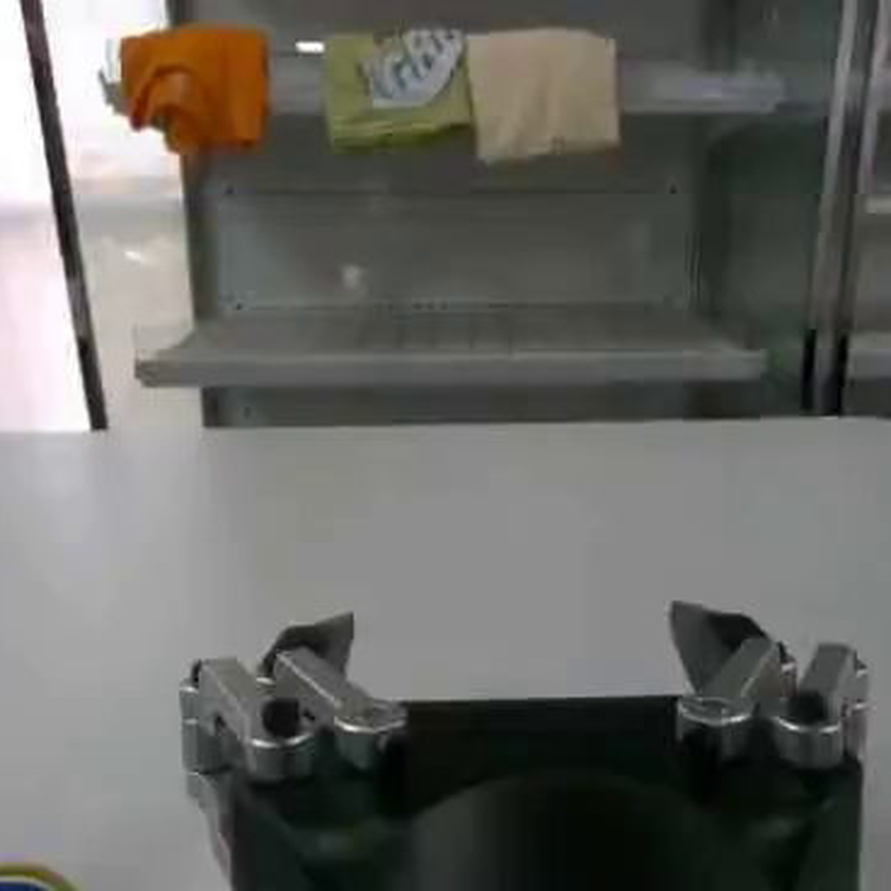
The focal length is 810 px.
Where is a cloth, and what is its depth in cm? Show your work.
Location: (545, 69)
Edge pixels: (472, 98), (617, 87)
Apparent span = √((617 - 472)² + (98 - 87)²) = 145 px
Real span ≈ 19.0 cm
Distance = focal length · real span / apparent span = 810 · 19.0 / 145 = 106.1 cm
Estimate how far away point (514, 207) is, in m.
1.444
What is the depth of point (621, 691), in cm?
29.6
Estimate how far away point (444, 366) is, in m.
1.152
